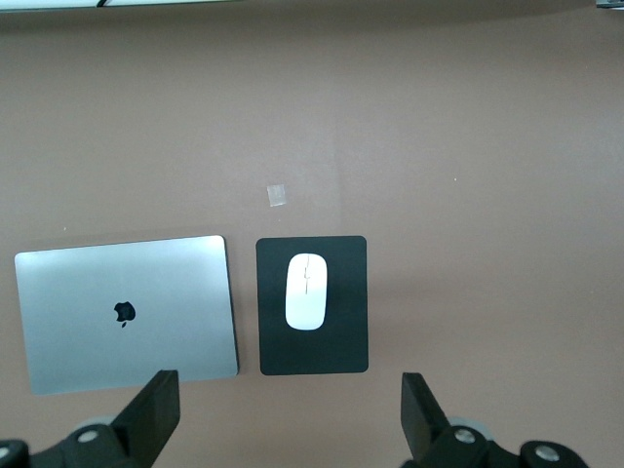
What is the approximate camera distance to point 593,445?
58.4cm

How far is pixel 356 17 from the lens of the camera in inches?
21.33

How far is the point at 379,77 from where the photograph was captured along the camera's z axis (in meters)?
0.547

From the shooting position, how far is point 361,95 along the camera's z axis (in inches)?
21.59

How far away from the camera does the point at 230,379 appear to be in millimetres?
567

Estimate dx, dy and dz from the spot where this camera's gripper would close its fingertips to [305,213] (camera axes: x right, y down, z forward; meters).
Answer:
(-0.003, -0.099, 0.392)

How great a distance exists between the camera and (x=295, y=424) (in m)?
0.573

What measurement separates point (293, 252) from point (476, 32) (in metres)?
0.417

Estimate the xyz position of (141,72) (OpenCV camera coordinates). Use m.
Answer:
(-0.250, -0.239, 0.540)

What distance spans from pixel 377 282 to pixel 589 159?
36.6cm

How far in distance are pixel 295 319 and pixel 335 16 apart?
0.441 metres

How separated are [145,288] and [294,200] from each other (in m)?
0.251

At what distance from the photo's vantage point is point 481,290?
568 mm

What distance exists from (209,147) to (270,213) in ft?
0.426

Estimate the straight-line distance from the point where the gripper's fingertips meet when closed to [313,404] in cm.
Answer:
45.0

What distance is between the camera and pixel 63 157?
21.43 inches

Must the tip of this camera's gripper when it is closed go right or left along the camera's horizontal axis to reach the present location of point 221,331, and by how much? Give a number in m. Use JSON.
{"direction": "left", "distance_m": 0.126}

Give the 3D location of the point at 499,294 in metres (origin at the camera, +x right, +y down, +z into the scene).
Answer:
(0.279, 0.086, 0.569)

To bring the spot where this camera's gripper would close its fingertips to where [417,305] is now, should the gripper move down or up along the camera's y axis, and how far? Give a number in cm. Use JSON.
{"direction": "down", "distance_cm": 3.9}

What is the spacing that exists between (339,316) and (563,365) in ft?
1.161

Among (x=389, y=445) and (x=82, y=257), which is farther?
(x=389, y=445)

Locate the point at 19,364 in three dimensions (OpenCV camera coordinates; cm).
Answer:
(-44.1, 18.8, 55.8)

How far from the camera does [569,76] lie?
1.813 feet
